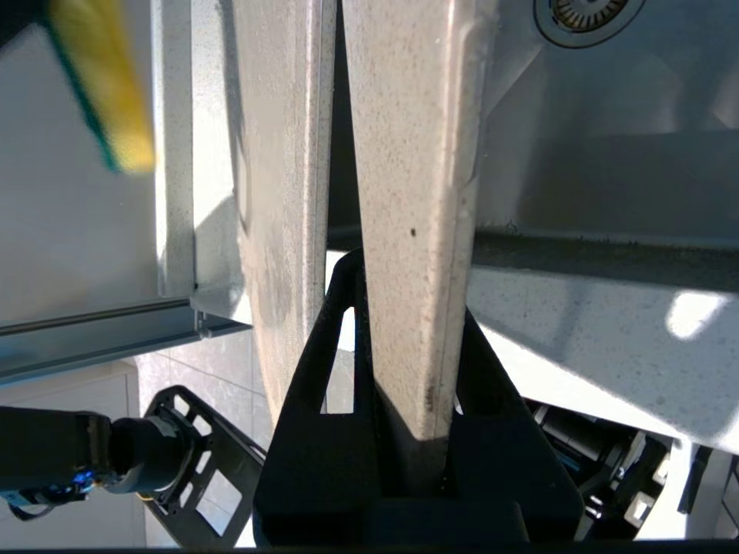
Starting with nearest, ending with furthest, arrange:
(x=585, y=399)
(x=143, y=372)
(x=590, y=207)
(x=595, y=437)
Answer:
(x=585, y=399) → (x=590, y=207) → (x=595, y=437) → (x=143, y=372)

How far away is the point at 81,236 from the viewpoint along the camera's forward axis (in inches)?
22.93

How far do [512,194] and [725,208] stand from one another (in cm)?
20.0

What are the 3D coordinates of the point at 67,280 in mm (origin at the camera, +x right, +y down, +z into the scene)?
(-367, 4, 570)

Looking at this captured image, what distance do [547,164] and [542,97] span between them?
0.07 m

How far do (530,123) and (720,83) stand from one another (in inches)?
6.76

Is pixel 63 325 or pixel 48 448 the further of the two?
pixel 63 325

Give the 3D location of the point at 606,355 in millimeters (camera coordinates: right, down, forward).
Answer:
(161, 54, 350)

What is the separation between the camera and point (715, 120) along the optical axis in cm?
46.4

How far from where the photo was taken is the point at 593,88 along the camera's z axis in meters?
0.53

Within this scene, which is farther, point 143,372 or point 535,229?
point 143,372

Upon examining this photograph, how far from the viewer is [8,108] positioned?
52.1 cm

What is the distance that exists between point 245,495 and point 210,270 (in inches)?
11.22

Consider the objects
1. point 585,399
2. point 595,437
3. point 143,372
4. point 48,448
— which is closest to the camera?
point 585,399

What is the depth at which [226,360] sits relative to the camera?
1.99m

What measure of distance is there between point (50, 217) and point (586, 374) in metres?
0.58

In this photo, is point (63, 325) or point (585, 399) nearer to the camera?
point (585, 399)

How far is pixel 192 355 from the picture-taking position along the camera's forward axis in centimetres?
213.2

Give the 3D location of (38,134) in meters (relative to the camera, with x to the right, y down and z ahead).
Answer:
(-0.386, -0.167, 0.545)

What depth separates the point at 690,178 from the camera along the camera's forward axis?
47.6 centimetres

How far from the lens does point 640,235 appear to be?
502mm

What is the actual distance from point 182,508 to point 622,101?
67.8cm

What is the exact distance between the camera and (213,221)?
2.137 feet
